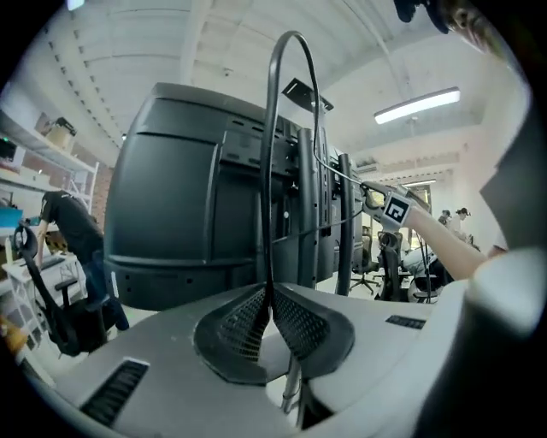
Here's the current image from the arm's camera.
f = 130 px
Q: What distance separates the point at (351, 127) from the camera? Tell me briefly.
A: The point at (351, 127) appears at a camera distance of 206.6 centimetres.
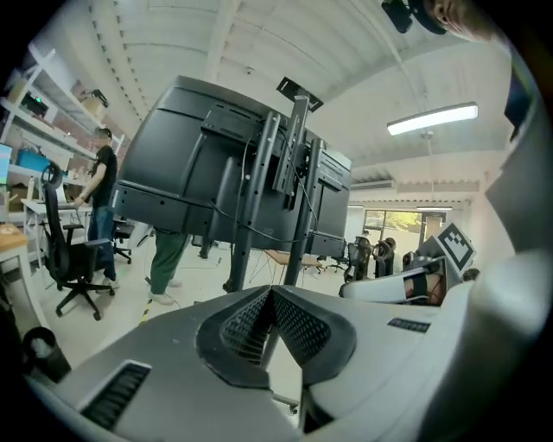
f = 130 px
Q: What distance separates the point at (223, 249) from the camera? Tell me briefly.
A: The point at (223, 249) appears at a camera distance of 366.4 centimetres.
